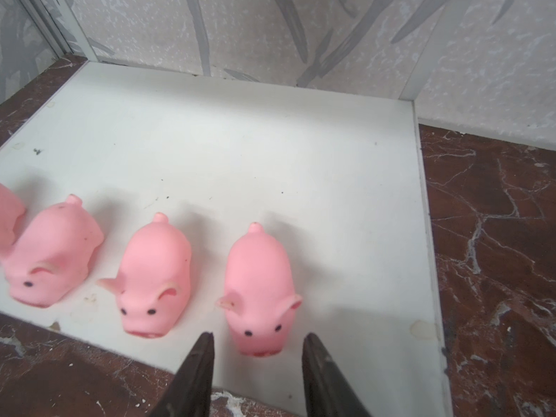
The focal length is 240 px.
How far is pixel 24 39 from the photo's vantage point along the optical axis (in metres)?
0.48

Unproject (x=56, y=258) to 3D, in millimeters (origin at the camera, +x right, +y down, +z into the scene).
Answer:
(-102, 21, 100)

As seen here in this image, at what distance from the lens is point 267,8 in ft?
1.27

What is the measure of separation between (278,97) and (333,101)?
4.3cm

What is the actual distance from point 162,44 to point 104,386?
21.97 inches

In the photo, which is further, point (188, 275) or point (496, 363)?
point (496, 363)

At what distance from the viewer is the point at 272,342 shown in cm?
9.2

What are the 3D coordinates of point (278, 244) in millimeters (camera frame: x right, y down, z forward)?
(-1, 15, 109)

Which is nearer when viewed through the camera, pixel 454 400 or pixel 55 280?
pixel 55 280

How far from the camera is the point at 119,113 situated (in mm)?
178

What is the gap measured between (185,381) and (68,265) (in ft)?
0.27

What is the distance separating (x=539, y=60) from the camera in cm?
36.1

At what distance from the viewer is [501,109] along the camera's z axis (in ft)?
1.37

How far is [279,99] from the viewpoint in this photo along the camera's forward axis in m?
0.19

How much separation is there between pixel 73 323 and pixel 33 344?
9.02 inches

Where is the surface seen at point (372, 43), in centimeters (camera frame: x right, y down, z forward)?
(14.5, -24.3, 39.1)

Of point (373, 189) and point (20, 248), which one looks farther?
point (373, 189)

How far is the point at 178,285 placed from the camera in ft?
0.32

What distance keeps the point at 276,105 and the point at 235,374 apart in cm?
16.5

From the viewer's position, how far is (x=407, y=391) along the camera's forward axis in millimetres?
101

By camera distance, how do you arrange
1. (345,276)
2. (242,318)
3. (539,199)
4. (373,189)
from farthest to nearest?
(539,199), (373,189), (345,276), (242,318)

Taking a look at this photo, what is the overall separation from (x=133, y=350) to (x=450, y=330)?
30.1cm

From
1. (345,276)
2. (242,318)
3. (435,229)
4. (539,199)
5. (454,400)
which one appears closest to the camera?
(242,318)
